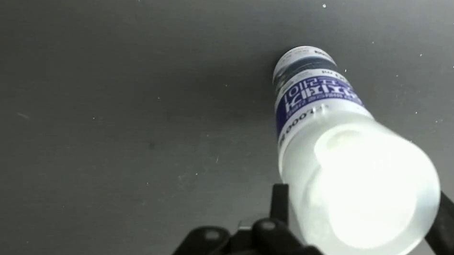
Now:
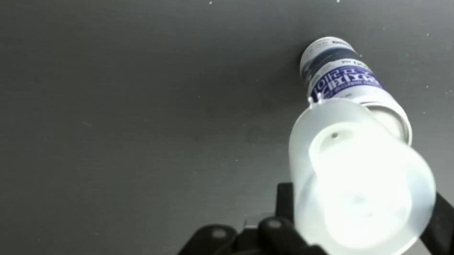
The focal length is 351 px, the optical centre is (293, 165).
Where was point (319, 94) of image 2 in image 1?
[289, 101]
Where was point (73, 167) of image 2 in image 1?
[7, 163]
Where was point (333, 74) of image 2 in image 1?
[309, 82]
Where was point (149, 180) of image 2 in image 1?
[95, 186]
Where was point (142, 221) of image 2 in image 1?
[85, 232]
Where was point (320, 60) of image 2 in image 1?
[297, 66]
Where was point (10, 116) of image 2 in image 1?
out of view
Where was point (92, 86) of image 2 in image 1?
[35, 72]
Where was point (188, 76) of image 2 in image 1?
[149, 73]
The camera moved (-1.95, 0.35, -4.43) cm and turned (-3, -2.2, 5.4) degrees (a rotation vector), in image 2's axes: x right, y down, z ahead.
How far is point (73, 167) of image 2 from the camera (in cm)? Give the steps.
Same point in image 1: (7, 163)
Lens distortion: small
Without the rotation = (7, 163) rotated by (3, 2.2, -5.4) degrees = (29, 170)
Disparity in x = 29 - 73 = -44 px
Pixels from centre = 29 - 293 = -264 px
Depth = (focal length * move right - pixels from centre * move ahead) / disparity = (351 * (-1.95) - (-264) * (-4.43)) / (-44) = (-684.45 - 1169.52) / (-44) = -1853.97 / (-44) = 42.1 cm
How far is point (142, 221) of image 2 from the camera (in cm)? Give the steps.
Same point in image 1: (85, 232)
Lens distortion: small
Without the rotation = (85, 232) rotated by (3, 2.2, -5.4) degrees = (111, 230)
Disparity in x = 111 - 142 = -31 px
Pixels from centre = 111 - 293 = -182 px
Depth = (focal length * move right - pixels from centre * move ahead) / disparity = (351 * (-1.95) - (-182) * (-4.43)) / (-31) = (-684.45 - 806.26) / (-31) = -1490.71 / (-31) = 48.1 cm
